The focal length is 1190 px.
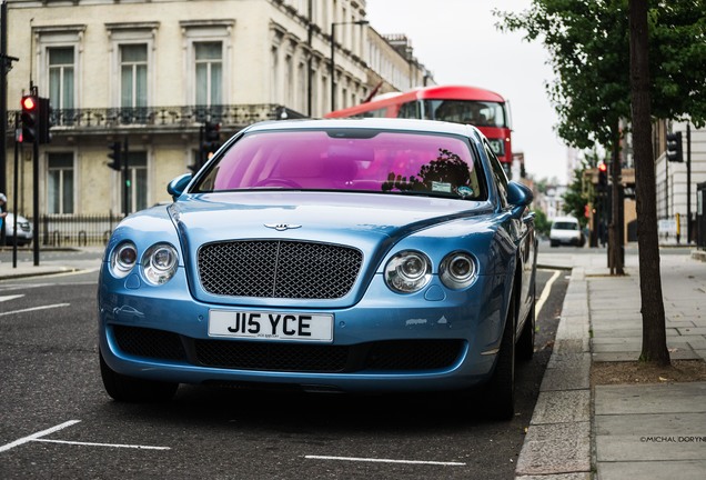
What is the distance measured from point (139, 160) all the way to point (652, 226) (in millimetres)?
41781

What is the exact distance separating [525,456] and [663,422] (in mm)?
828

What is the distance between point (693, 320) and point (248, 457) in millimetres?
6857

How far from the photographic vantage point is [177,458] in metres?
5.15

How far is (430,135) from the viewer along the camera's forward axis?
24.4ft

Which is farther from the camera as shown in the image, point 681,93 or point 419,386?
point 681,93

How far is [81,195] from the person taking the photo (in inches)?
1909

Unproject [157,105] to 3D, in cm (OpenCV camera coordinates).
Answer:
(-787, -542, 4794)

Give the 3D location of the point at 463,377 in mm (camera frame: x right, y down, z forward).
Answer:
(535, 664, 5781)

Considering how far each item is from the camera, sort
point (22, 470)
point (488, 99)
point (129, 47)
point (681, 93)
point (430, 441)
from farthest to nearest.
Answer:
point (129, 47) > point (488, 99) > point (681, 93) > point (430, 441) > point (22, 470)

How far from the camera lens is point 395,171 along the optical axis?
7004 mm

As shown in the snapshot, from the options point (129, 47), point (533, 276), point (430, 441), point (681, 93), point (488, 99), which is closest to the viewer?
point (430, 441)

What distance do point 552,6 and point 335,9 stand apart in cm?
4070

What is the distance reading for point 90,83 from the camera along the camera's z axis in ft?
160

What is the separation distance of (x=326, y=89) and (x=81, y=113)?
13736 millimetres

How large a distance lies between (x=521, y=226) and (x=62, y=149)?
43.3 meters

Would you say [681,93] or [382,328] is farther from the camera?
[681,93]

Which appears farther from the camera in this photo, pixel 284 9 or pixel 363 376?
pixel 284 9

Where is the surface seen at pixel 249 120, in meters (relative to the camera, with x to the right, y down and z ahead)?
(-4.07, -4.68, 46.84)

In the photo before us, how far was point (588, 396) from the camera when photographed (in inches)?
266

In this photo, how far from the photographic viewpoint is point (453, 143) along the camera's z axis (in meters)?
7.39

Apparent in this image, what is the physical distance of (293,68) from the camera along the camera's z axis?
168 ft

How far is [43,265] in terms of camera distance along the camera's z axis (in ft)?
86.5
